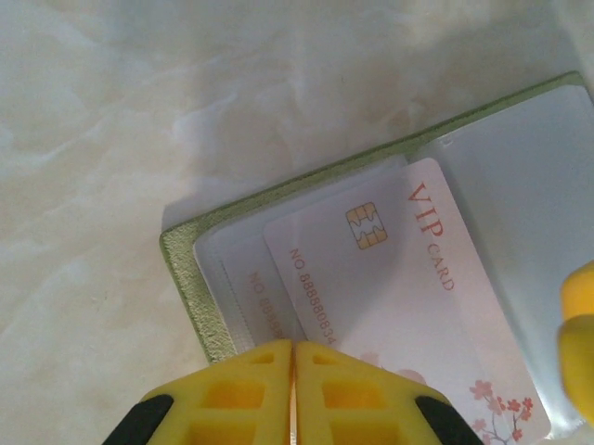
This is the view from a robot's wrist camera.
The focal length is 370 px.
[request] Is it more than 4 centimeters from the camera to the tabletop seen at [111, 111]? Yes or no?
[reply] yes
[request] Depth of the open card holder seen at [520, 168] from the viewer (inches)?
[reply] 4.7 inches from the camera.
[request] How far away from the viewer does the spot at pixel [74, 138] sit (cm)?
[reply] It's 9.8 centimeters away.
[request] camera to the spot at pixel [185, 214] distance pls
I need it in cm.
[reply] The depth is 10.2 centimeters.
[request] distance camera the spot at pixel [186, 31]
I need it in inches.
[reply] 4.2 inches or so.
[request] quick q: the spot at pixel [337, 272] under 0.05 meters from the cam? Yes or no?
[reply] no
